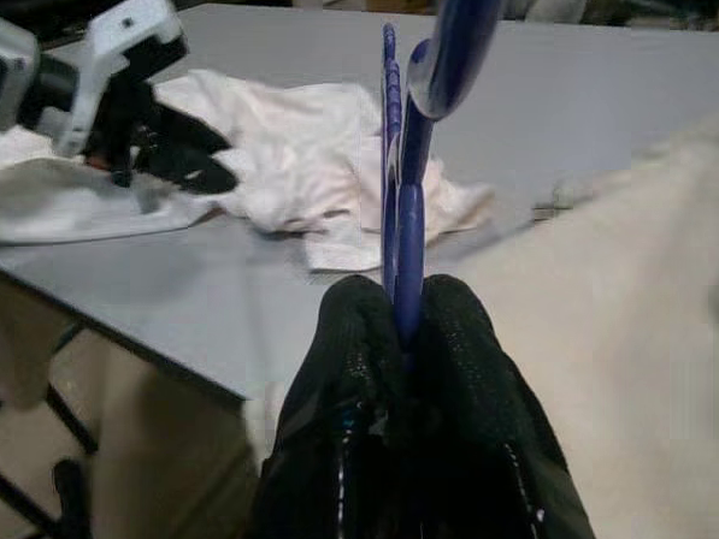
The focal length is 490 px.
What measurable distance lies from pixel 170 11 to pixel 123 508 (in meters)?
0.944

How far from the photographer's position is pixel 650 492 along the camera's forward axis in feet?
0.404

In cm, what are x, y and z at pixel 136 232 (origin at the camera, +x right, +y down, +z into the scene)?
(-15.8, -2.6, 34.1)

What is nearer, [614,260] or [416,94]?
[416,94]

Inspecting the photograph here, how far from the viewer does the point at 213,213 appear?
35.2 cm

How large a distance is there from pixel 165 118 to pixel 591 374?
0.302 meters

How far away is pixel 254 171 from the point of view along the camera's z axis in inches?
14.62

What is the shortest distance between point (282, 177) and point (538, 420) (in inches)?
12.28

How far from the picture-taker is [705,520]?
0.390ft

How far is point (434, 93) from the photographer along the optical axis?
6.2 centimetres

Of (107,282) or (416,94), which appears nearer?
(416,94)

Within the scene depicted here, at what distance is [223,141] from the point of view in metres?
0.379

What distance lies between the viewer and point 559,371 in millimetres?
149

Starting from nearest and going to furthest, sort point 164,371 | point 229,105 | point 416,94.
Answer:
1. point 416,94
2. point 164,371
3. point 229,105

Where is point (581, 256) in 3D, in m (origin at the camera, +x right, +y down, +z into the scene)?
(0.085, -0.005, 0.187)

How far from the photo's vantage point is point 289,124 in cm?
41.9

